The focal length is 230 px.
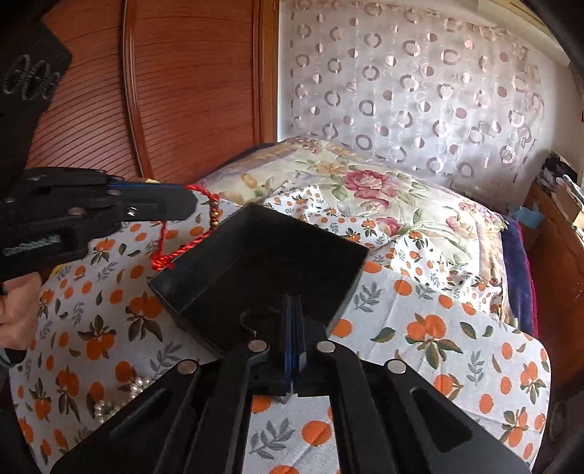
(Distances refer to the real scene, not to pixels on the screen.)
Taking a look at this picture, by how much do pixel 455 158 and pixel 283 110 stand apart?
5.461ft

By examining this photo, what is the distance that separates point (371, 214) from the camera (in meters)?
0.789

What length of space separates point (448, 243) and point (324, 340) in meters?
0.813

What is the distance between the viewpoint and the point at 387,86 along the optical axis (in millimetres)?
1342

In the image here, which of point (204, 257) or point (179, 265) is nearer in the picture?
point (179, 265)

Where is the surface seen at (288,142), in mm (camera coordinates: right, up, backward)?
(-16, 611, -1232)

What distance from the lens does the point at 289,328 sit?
0.301 feet

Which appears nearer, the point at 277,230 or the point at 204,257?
the point at 204,257

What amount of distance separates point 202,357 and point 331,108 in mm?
2099

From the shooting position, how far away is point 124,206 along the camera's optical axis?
0.084m

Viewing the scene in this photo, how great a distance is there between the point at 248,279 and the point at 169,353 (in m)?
0.106

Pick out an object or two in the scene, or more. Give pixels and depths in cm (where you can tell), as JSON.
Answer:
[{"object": "black open box", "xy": [255, 269], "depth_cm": 22.5}, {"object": "bracelet", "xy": [182, 237]}, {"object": "pearl necklace", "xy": [134, 388]}]

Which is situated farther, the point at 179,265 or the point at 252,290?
the point at 252,290

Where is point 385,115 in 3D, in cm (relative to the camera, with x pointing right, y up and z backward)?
(78.4, 108.2, -151.3)

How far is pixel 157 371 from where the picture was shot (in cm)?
14.4

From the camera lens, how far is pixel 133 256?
24.3 cm

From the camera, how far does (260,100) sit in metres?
1.070

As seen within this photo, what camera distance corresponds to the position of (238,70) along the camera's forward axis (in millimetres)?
852
